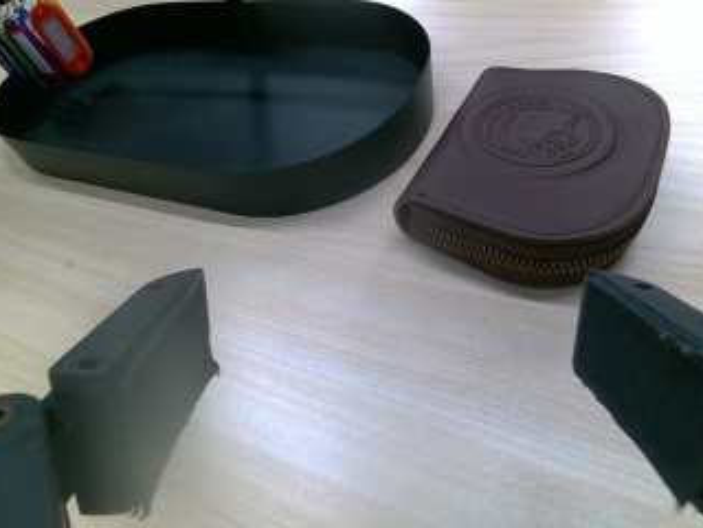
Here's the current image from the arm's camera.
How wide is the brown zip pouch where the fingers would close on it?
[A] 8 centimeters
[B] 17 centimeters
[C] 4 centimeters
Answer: A
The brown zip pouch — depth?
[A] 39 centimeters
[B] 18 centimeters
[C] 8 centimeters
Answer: B
